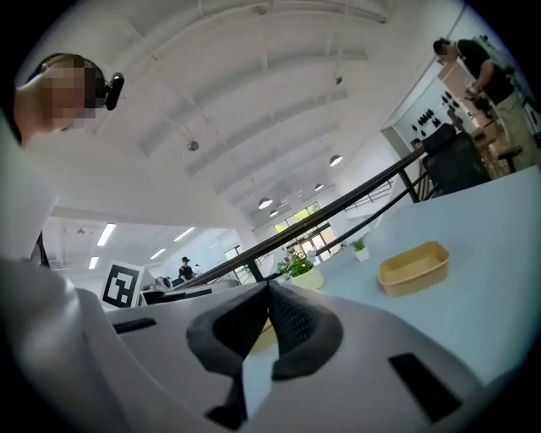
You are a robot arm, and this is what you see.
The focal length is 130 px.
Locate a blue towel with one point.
not visible
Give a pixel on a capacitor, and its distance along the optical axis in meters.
no capacitor in this image
